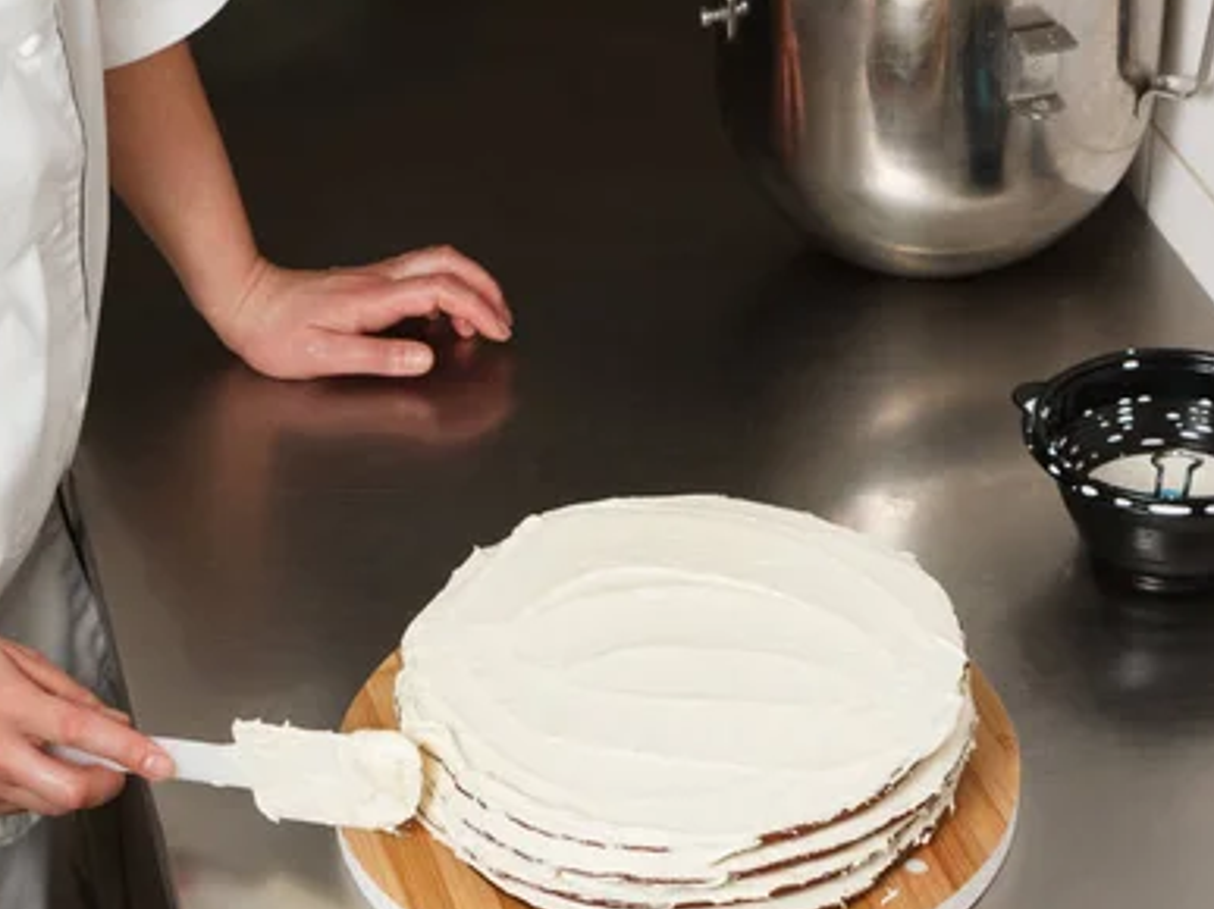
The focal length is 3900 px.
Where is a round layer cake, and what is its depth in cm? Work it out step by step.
Location: (685, 709)
Endpoints: (403, 716), (974, 709)
Apparent span = √((974 − 403)² + (716 − 709)²) = 571 px
Real span ≈ 24.6 cm
Depth = focal length × real span ÷ apparent span = 3900 × 24.6 ÷ 571 = 168.0 cm
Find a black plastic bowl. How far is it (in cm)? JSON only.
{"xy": [1162, 430], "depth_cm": 192.8}
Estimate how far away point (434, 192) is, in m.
2.287
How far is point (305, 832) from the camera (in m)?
1.750
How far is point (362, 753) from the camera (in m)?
1.681
